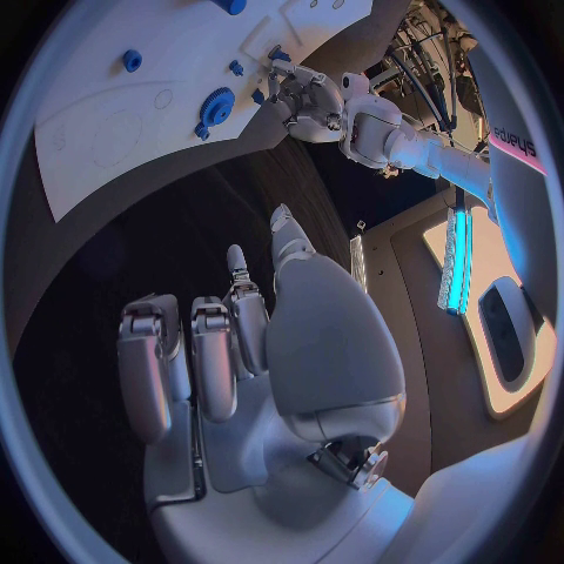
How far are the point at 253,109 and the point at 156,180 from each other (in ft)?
0.774

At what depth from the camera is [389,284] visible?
66.97 inches

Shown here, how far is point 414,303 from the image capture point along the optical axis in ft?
4.364

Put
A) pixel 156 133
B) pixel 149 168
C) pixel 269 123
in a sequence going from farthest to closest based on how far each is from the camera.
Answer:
pixel 269 123 → pixel 149 168 → pixel 156 133

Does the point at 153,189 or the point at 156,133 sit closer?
the point at 156,133

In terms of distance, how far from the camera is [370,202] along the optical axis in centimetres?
247.1

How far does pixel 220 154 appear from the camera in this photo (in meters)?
0.355

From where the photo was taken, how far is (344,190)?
8.284ft

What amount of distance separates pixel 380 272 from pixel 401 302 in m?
0.564

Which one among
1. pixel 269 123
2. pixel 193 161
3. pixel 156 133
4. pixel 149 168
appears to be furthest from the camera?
pixel 269 123

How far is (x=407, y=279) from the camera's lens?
1.554 m

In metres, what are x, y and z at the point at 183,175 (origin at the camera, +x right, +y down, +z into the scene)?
(-0.215, -0.194, 0.292)

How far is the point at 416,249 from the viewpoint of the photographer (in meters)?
1.666

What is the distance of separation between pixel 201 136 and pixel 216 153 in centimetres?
15.3

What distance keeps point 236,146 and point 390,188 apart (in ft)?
9.822

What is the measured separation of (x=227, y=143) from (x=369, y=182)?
2867 mm

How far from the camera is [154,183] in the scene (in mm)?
223

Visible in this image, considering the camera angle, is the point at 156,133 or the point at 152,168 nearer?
the point at 156,133

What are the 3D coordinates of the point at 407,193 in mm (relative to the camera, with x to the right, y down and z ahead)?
(2340, -1285, 2137)

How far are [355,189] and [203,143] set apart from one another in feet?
9.504

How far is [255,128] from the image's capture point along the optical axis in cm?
37.5

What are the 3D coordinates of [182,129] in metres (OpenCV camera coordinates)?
(-0.146, -0.186, 0.173)
